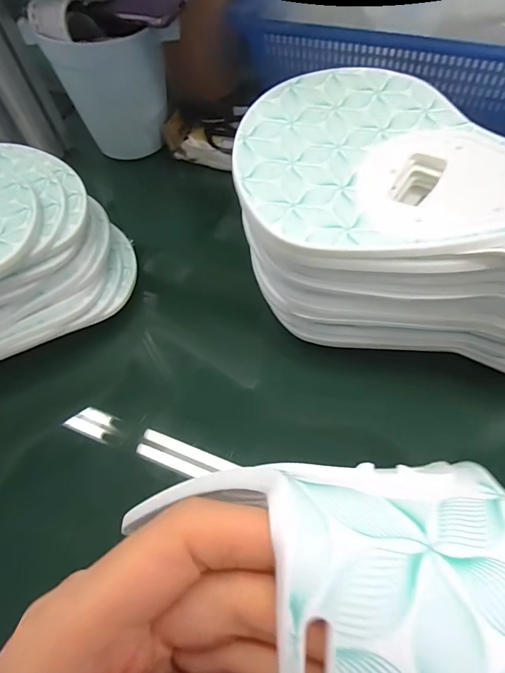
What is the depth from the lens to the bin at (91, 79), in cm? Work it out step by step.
Edge pixels: (31, 0), (156, 151)
True span across the line of sight ~ 23.8 cm
Span in pixels = sqrt((156 - 31)**2 + (151 - 0)**2) = 196 px
Focal length ~ 410 px
Distance = focal length * true span / span in pixels = 410 * 23.8 / 196 = 49.8 cm
